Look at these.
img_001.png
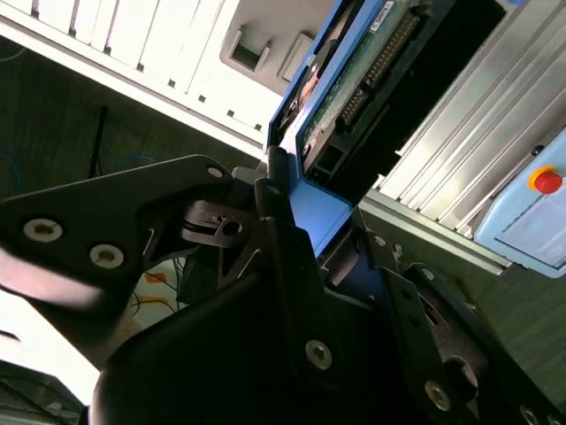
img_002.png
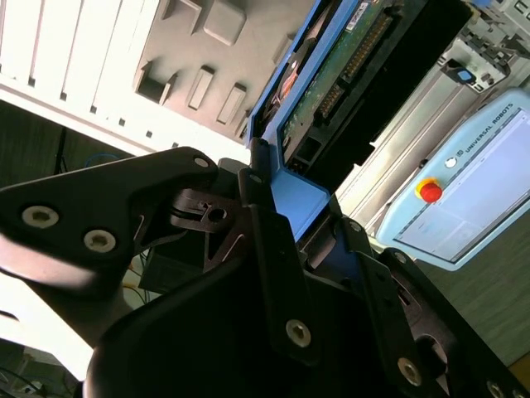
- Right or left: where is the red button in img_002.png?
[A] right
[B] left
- A
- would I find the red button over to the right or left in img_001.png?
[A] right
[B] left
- A
